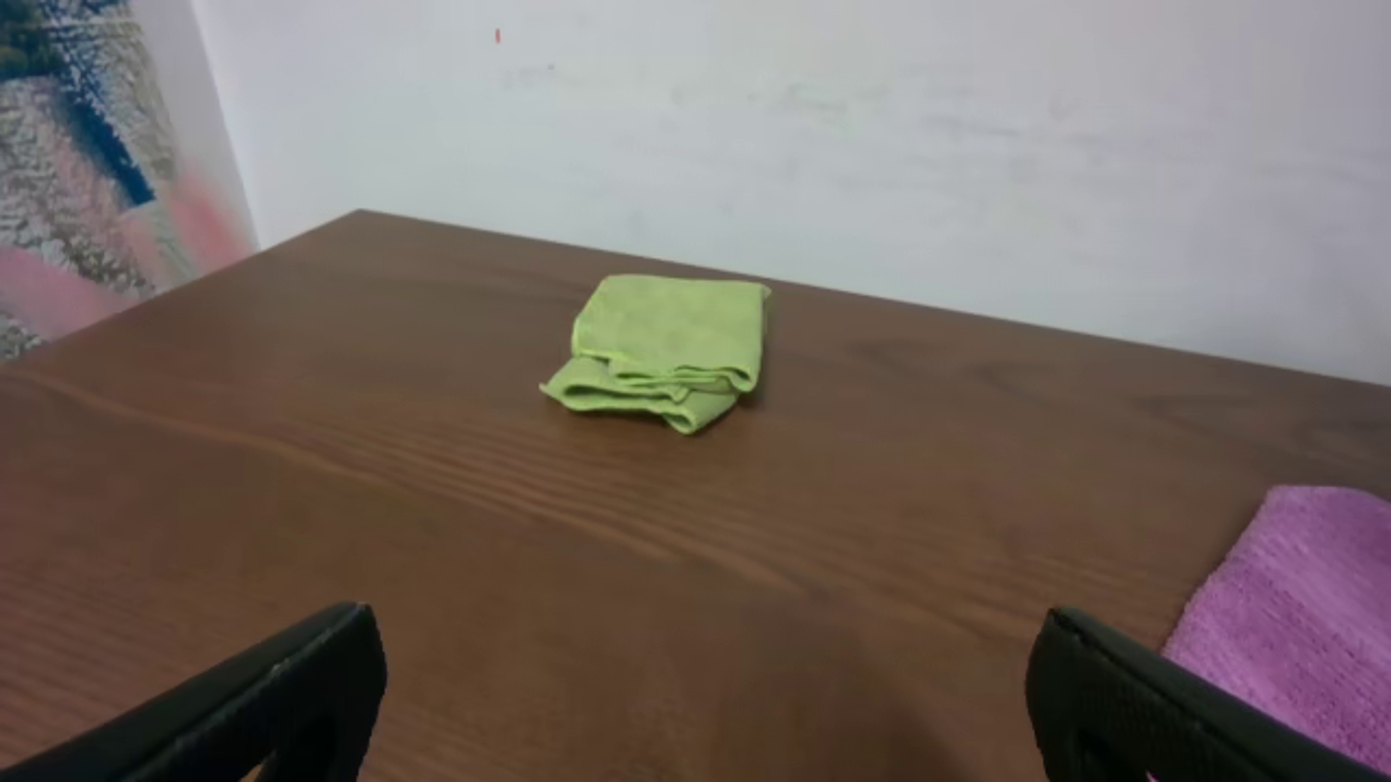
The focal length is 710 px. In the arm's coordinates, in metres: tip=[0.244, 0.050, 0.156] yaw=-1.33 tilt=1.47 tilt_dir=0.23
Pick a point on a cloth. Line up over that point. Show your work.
Cloth: at (1305, 620)
Spot straight below the gripper: below the image
Error right in the image ≈ 0.295 m
Error up in the image ≈ 0.159 m
Image right, in the arm's axes = (cos(yaw), sin(yaw)) = (cos(-1.33), sin(-1.33)) = (0.238, -0.971)
Image up, in the arm's axes = (-sin(yaw), cos(yaw)) = (0.971, 0.238)
Move = error right · image right + error up · image up = 0.295 · (0.238, -0.971) + 0.159 · (0.971, 0.238) = (0.225, -0.249) m
New position = tip + move = (0.244, 0.050) + (0.225, -0.249) = (0.469, -0.199) m
Length of the move = √(0.225² + (-0.249)²) = 0.336 m
Lined up to begin with (within 0.02 m)? 0.336 ≥ 0.02, so no
